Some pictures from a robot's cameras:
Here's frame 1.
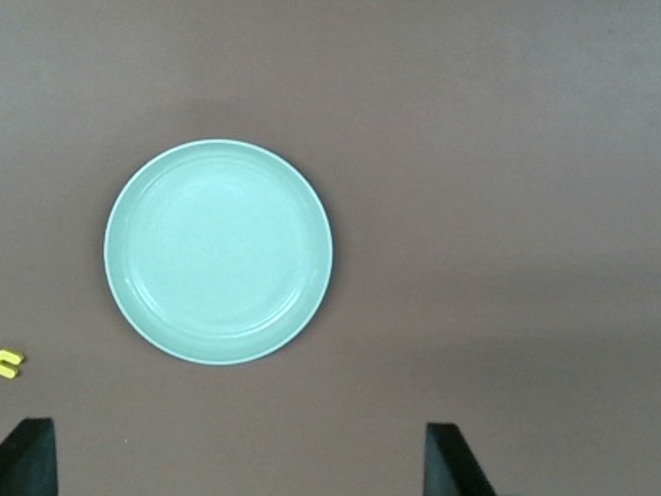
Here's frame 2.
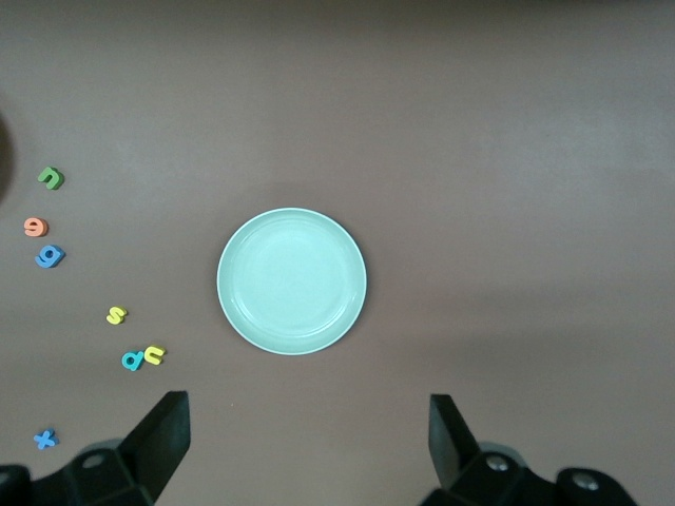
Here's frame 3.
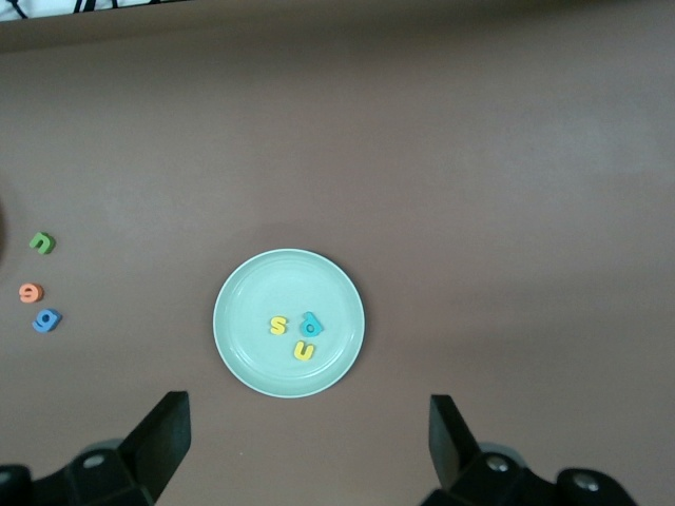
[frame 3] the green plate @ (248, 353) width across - 20cm
